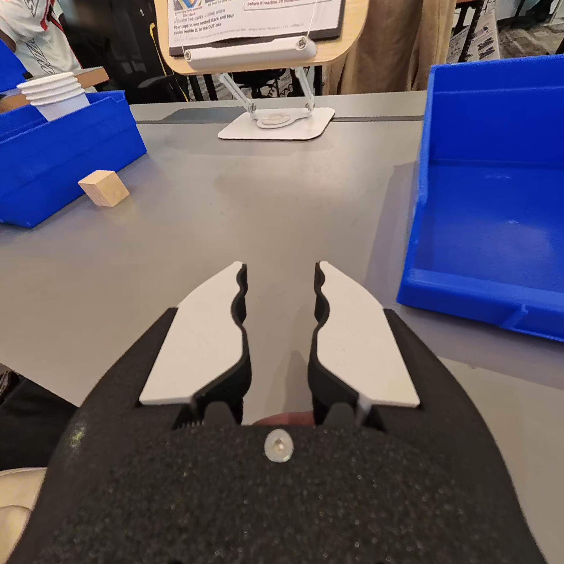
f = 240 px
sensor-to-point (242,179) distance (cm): 37.9
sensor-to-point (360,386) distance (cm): 6.5
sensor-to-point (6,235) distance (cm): 35.8
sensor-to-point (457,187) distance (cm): 28.9
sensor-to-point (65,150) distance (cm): 37.0
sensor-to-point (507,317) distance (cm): 14.8
